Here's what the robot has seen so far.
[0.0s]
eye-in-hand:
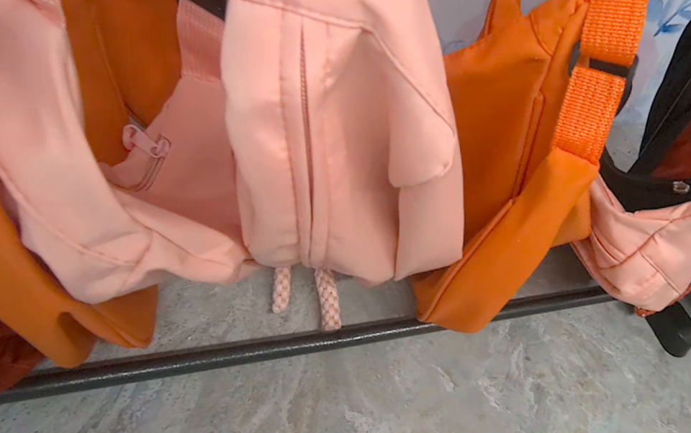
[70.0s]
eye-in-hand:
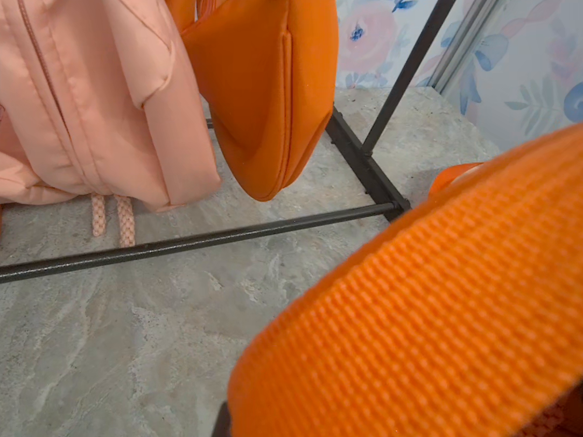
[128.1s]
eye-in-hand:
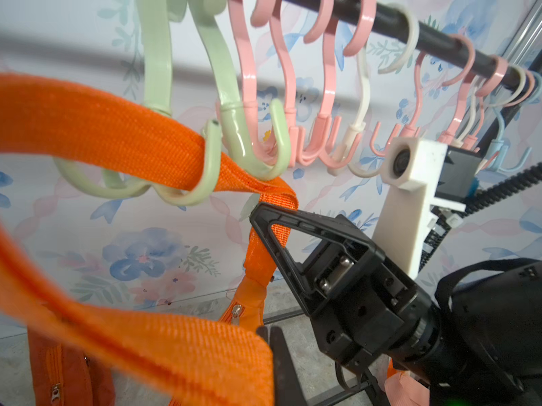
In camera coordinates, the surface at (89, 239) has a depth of 40 cm.
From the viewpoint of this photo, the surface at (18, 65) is 26 cm away.
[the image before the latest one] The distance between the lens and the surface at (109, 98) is 18 cm.
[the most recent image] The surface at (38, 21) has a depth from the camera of 25 cm.
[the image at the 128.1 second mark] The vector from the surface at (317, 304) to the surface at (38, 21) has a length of 40 cm.
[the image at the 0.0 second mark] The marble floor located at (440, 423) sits 35 cm from the camera.
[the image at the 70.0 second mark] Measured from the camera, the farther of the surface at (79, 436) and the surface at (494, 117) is the surface at (494, 117).
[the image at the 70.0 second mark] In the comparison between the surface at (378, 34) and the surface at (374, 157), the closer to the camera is the surface at (374, 157).
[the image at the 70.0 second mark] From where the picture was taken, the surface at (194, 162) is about 23 cm away.
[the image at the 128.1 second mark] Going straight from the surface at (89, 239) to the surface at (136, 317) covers 46 cm.
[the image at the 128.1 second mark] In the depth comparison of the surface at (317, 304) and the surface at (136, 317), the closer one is the surface at (136, 317).
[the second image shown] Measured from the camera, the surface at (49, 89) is 16 cm away.
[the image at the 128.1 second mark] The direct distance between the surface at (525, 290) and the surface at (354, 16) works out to 20 cm.
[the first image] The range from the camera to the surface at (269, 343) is 38 cm.
